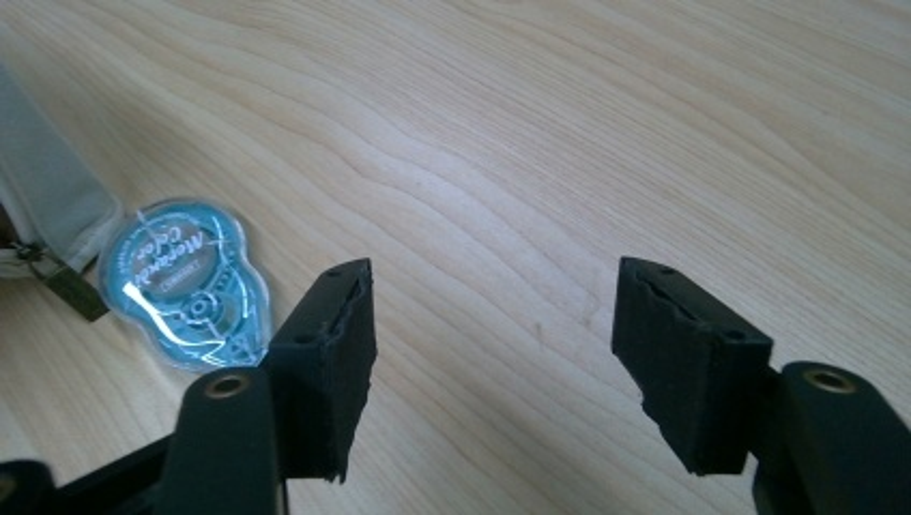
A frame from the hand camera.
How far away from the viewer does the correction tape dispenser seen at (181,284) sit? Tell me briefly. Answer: In camera coordinates, the correction tape dispenser seen at (181,284) has a depth of 16.1 centimetres.
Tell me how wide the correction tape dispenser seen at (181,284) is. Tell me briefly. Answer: The breadth of the correction tape dispenser seen at (181,284) is about 5.5 centimetres.
